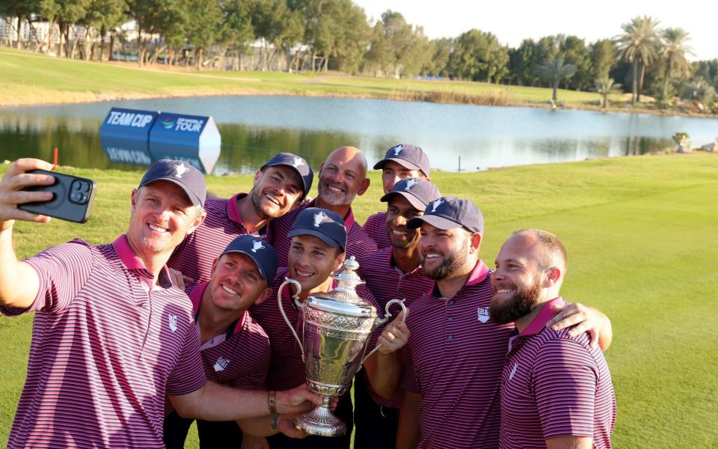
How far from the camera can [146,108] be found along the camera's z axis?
44.6 metres

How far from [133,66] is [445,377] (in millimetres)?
79205

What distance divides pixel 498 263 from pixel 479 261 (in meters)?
0.60

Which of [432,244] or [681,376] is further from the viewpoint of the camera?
[681,376]

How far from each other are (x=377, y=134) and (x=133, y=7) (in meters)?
43.8

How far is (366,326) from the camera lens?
10.8 ft

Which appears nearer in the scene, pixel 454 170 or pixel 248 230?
pixel 248 230

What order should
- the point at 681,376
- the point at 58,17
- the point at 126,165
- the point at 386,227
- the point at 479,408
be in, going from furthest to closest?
the point at 58,17
the point at 126,165
the point at 681,376
the point at 386,227
the point at 479,408

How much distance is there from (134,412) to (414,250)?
1.94 meters

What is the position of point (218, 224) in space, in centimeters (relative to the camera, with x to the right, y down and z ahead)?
(-87, 0, 489)

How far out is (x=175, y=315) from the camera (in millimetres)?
3102

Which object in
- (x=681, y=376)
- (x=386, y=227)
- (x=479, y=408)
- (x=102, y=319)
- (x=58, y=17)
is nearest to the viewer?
(x=102, y=319)

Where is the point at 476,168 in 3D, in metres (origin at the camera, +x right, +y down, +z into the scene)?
(3.93, -1.88, 26.28)

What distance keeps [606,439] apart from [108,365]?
1902mm

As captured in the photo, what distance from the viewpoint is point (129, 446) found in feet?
9.48

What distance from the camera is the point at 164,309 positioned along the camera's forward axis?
120 inches

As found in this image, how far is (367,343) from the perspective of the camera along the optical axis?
348 cm

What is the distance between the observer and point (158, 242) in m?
3.02

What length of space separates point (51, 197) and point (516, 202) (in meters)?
13.3

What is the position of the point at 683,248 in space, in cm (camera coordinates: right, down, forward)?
(444, 33, 1077)

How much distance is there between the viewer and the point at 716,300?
26.7 ft

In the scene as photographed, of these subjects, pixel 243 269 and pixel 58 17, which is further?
pixel 58 17

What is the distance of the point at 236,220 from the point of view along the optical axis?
4.92 metres
